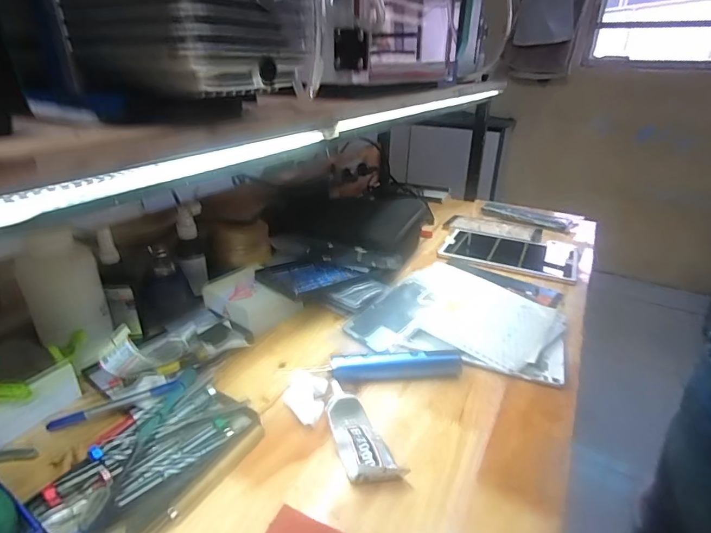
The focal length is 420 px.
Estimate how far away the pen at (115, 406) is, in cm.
43.1
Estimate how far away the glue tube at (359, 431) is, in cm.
41.2
